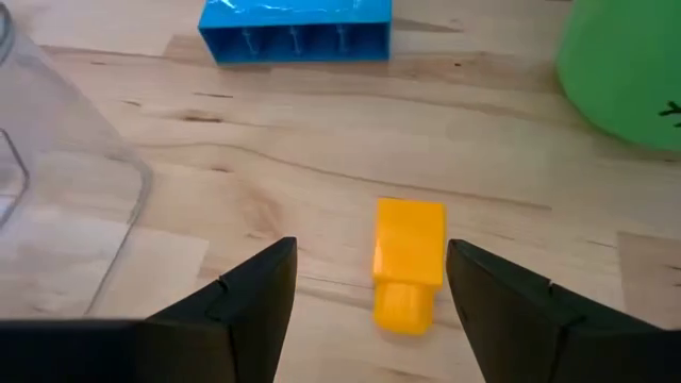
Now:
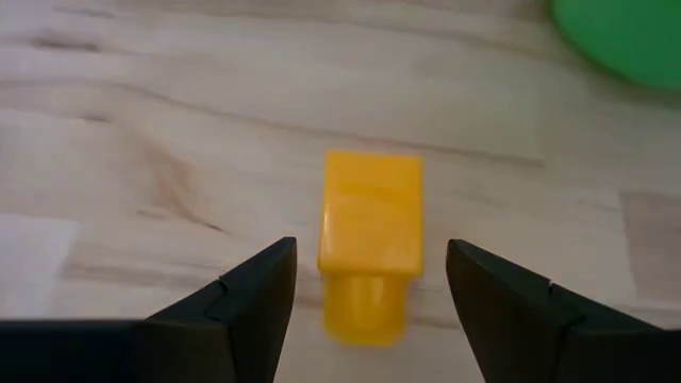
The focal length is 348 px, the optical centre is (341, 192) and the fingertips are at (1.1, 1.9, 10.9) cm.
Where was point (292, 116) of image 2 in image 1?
[355, 169]
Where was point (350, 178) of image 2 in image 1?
[396, 215]
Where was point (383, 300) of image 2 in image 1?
[417, 303]
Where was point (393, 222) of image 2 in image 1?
[424, 247]
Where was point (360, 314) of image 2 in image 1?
[401, 311]
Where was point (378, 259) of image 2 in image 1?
[412, 273]
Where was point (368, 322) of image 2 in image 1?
[406, 317]
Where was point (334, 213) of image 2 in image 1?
[382, 240]
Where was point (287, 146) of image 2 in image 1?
[351, 190]
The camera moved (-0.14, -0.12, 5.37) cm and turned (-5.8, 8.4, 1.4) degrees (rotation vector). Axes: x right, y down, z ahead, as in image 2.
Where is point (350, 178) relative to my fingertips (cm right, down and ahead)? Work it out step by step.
In image 1: (396, 215)
Lens distortion: small
With the camera's turn undone = (396, 215) rotated by (5.8, -8.4, -1.4) degrees = (345, 179)
Parallax in x = 345 - 350 = -5 px, too small to triangulate
Depth by eye ~ 11.3 cm
Right of the camera = (x - centre x) * depth / focal length = (350 - 341) * 11.3 / 348 = 0.3 cm
Down from the camera = (y - centre y) * depth / focal length = (178 - 192) * 11.3 / 348 = -0.5 cm
From the fingertips = (right, down, depth) - fingertips = (0.3, -0.5, 11.3) - (1.1, 1.9, 10.9) = (-0.8, -2.4, 0.4) cm
Between the fingers? no
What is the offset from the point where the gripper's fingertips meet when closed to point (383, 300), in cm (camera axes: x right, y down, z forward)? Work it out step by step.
In image 1: (417, 303)
Lens distortion: small
With the camera's turn undone = (417, 303) rotated by (5.8, -8.4, -1.4) degrees = (366, 262)
Parallax in y = 262 - 300 = -38 px
Pixels from centre = 262 - 192 = 70 px
Depth = (focal length * move down - pixels from centre * move ahead) / parallax = (348 * (-0.12) - 70 * 5.37) / (-38) = (-41.76 - 375.9) / (-38) = -417.66 / (-38) = 11.0 cm
Right of the camera = (x - centre x) * depth / focal length = (383 - 341) * 11.0 / 348 = 1.3 cm
Down from the camera = (y - centre y) * depth / focal length = (300 - 192) * 11.0 / 348 = 3.4 cm
From the fingertips = (right, down, depth) - fingertips = (1.3, 3.4, 11.0) - (1.1, 1.9, 10.9) = (0.2, 1.5, 0.1) cm
Between the fingers? maybe
